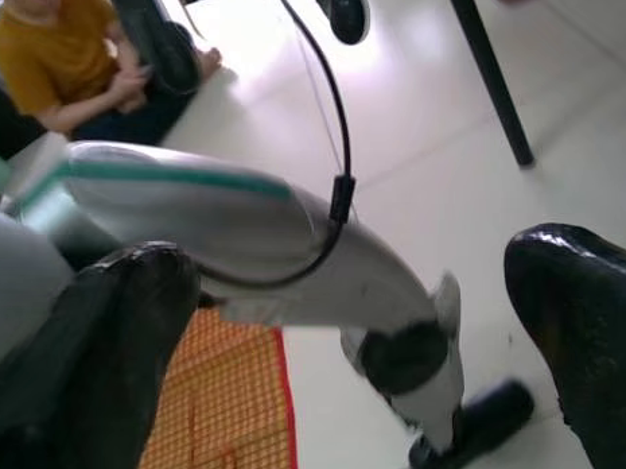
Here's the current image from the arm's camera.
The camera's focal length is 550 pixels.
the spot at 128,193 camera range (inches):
10
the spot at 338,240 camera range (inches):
14
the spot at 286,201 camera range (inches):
12
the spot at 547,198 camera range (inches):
36
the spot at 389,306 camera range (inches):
16
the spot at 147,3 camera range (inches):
9
